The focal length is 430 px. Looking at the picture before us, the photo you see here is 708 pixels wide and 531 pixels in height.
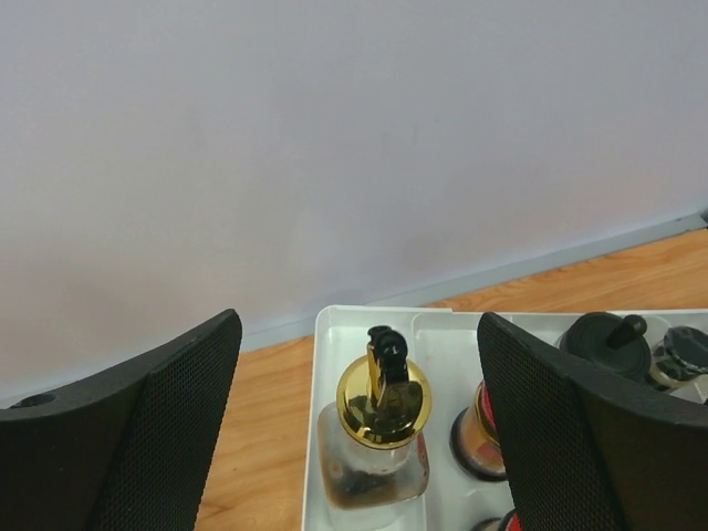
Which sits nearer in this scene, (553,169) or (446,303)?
(553,169)

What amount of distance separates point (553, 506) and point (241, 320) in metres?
0.393

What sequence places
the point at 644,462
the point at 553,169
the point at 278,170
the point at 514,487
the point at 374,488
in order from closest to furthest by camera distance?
the point at 644,462 → the point at 514,487 → the point at 374,488 → the point at 278,170 → the point at 553,169

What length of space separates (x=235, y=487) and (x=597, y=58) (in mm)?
454

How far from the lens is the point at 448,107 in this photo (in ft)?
1.018

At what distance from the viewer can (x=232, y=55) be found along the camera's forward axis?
0.234 meters

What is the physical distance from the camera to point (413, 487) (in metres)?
0.207

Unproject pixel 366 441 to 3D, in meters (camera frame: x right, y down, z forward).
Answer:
(0.002, 0.061, 0.151)

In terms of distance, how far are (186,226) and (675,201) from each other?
581 mm

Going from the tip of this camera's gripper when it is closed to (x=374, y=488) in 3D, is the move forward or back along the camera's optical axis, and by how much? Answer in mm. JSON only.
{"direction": "forward", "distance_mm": 51}

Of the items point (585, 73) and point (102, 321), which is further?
point (102, 321)

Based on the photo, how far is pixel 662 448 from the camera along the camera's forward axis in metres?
0.060

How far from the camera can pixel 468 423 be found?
13.24 inches

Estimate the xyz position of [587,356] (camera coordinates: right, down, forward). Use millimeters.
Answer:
(175, 68, 332)

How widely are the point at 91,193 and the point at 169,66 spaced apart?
4.05 inches

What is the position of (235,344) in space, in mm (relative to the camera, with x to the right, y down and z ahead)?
(-43, 26, 148)

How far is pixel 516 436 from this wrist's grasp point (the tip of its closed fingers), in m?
0.060

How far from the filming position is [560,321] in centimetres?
44.5

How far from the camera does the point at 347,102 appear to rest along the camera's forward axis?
281mm

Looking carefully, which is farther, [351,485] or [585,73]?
[585,73]

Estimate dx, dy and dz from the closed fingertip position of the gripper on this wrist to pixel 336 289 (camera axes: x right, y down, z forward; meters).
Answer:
(-0.025, 0.001, 0.310)

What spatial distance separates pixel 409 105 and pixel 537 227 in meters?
0.259

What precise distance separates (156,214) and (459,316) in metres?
0.291

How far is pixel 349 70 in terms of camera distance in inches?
10.35

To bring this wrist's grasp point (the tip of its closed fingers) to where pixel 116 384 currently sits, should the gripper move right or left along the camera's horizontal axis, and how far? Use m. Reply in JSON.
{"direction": "left", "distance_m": 0.048}

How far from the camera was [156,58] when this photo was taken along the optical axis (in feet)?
0.731

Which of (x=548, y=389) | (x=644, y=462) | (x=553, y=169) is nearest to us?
(x=644, y=462)
